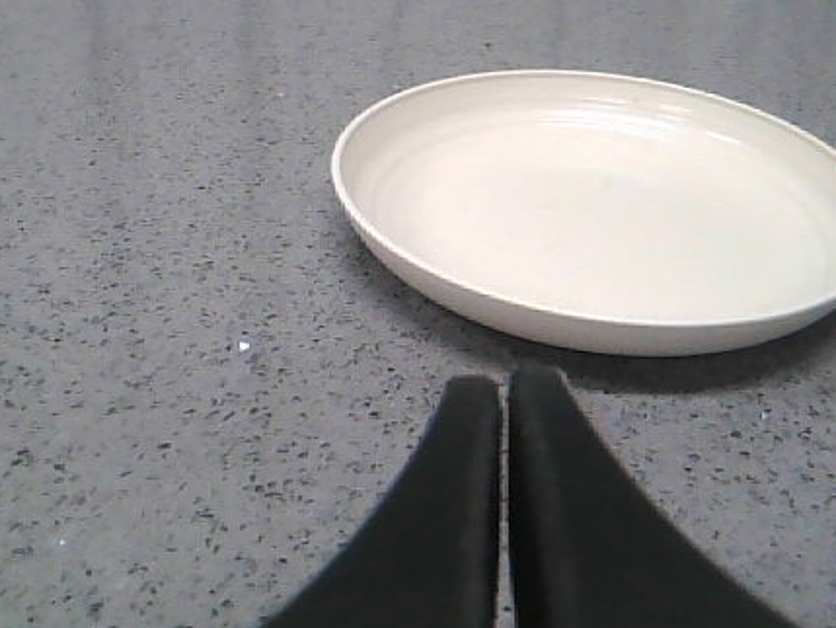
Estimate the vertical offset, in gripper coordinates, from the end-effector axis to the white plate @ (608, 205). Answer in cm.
down by 6.9 cm
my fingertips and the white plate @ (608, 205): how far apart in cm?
25.5 cm
